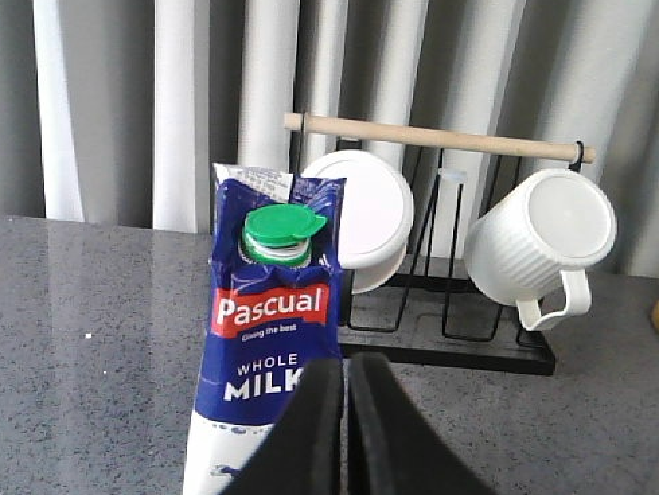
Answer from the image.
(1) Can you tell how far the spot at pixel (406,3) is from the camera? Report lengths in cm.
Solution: It's roughly 59.2 cm from the lens.
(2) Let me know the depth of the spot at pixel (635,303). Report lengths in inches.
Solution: The depth is 25.8 in.
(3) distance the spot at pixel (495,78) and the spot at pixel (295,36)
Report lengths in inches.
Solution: 7.6 in or so.
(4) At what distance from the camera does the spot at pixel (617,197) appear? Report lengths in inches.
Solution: Somewhere near 28.8 in.
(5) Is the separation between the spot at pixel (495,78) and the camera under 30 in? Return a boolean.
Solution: true
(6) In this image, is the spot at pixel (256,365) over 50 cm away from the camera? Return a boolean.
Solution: false
